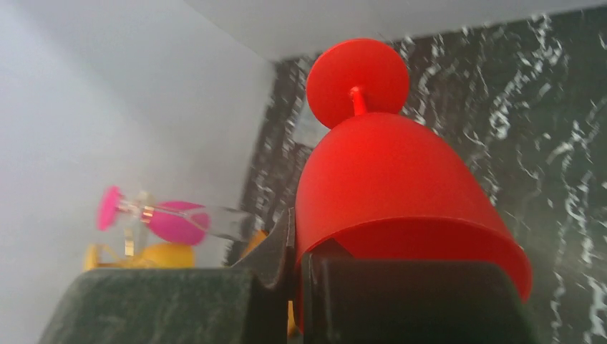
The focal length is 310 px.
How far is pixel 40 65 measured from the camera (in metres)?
0.549

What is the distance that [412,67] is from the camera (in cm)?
59.5

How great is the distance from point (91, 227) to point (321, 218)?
709mm

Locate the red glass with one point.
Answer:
(386, 172)

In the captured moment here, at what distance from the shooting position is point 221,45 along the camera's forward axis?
80.1 centimetres

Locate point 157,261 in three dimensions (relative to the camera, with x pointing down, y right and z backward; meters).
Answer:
(0.155, -0.266, -0.557)

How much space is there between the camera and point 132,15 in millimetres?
644

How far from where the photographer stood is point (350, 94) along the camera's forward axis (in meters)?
0.220

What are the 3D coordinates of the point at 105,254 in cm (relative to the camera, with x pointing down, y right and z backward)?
(13.8, -34.4, -53.3)

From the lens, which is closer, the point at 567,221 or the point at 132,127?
the point at 567,221

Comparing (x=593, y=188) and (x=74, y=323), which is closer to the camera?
(x=74, y=323)

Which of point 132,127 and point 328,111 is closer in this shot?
point 328,111

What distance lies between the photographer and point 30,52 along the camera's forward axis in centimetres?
53.8

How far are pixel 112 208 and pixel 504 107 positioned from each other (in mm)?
630

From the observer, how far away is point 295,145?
746 mm

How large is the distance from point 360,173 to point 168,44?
74.2 centimetres

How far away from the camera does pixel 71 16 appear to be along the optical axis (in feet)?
1.875

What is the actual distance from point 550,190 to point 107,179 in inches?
30.92
